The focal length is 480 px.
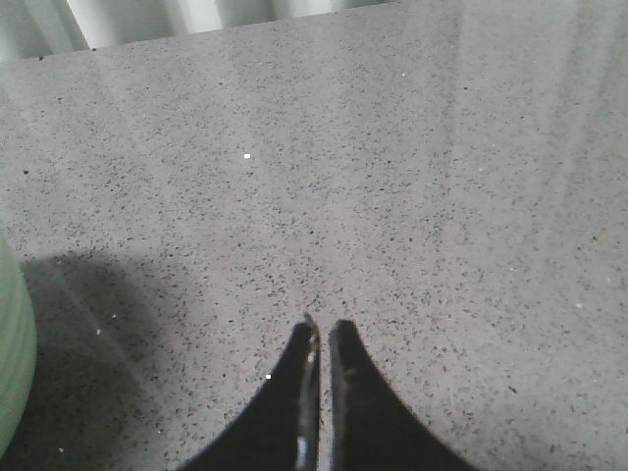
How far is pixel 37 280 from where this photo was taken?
1.034ft

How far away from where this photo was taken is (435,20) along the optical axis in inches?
19.93

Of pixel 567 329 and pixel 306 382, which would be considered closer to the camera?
pixel 306 382

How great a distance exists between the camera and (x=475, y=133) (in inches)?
14.30

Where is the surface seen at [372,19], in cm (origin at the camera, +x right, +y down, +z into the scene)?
(6.0, -22.5, 52.8)

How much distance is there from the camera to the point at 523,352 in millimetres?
238

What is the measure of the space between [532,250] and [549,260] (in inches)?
0.41

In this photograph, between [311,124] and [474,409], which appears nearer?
[474,409]

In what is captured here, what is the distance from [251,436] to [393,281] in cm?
21.5

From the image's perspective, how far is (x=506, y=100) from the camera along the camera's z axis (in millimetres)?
389

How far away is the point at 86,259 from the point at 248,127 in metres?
0.168

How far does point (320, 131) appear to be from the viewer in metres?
0.392

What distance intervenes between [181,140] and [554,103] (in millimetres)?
303

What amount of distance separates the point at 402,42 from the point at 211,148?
0.739 feet

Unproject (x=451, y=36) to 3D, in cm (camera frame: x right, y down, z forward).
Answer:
(13.2, -18.5, 47.5)

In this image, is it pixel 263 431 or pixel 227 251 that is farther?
pixel 227 251

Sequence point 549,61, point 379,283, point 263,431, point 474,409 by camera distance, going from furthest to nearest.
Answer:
point 549,61 > point 379,283 > point 474,409 > point 263,431

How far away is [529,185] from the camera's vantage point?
31.7 cm

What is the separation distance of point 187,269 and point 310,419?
0.791 feet

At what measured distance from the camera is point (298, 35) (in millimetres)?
522

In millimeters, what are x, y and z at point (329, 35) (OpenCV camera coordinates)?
(12, -201, 512)

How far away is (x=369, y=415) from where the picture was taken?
0.074 m

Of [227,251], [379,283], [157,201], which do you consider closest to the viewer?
[379,283]
